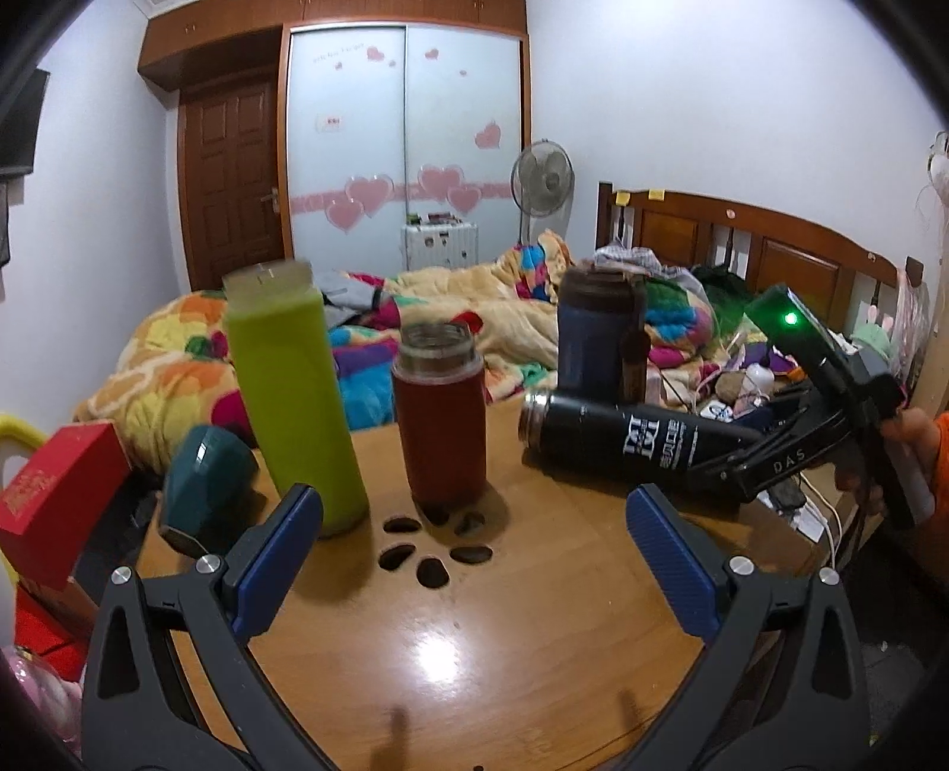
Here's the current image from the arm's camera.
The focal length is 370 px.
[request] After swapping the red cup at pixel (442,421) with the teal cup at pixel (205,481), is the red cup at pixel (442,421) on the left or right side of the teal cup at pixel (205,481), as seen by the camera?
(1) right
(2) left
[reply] (2)
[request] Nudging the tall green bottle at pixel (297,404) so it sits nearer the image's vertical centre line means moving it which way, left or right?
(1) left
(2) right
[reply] (2)
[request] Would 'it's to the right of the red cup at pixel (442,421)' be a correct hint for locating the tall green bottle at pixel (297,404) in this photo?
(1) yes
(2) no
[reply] (2)
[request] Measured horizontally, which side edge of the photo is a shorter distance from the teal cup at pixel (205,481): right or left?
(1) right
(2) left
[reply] (2)
